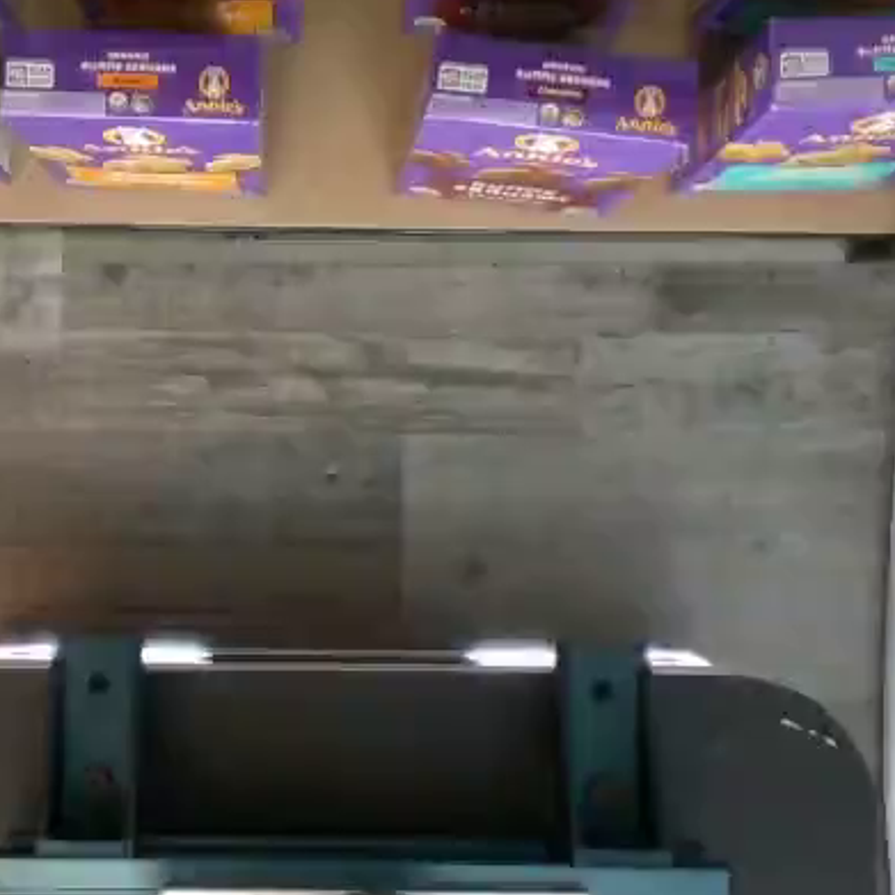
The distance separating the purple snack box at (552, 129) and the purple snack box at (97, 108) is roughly 23.9 cm.
